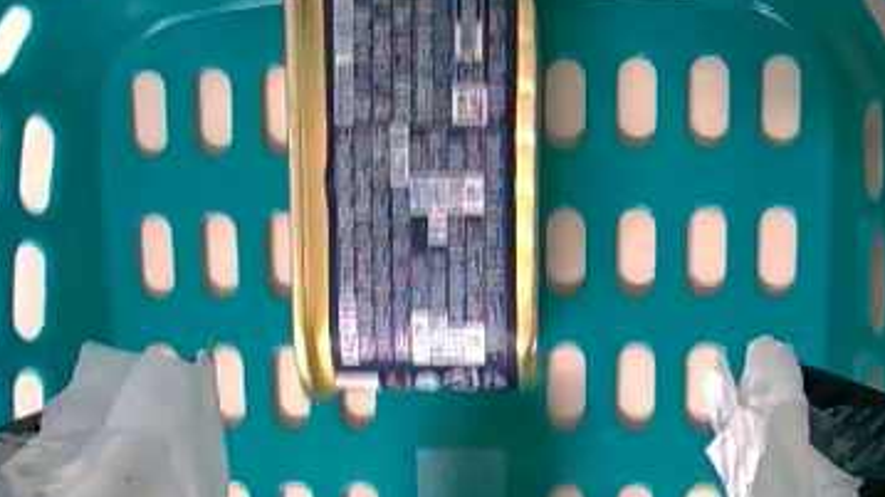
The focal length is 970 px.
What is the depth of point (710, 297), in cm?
25.2
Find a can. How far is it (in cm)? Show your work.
Location: (416, 171)
Edge pixels: (290, 163), (534, 159)
Apparent span = sqrt((534 - 290)**2 + (163 - 159)**2) = 244 px
Physical span ~ 5.1 cm
Distance from the camera = focal length * physical span / apparent span = 970 * 5.1 / 244 = 20.3 cm
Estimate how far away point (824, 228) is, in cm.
24.8
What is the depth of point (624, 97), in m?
0.245
